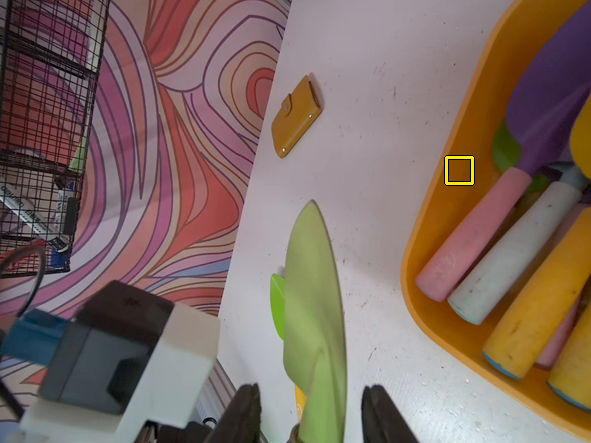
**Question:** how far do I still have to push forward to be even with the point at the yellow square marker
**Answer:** Approx. 16.2 cm

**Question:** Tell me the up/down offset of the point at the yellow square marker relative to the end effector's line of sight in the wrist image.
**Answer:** Up: 3.9 cm

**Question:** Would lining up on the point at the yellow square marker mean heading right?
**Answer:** Yes

